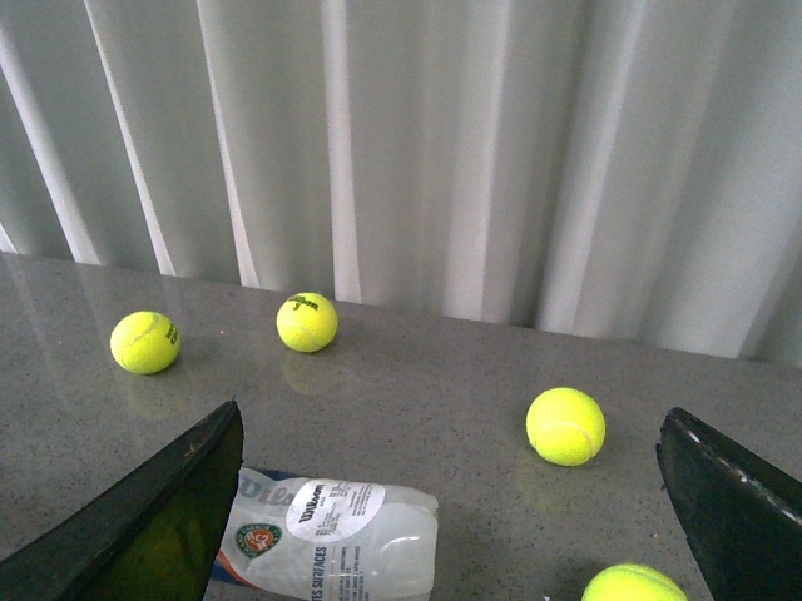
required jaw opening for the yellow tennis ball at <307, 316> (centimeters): 7
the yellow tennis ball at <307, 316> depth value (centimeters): 56
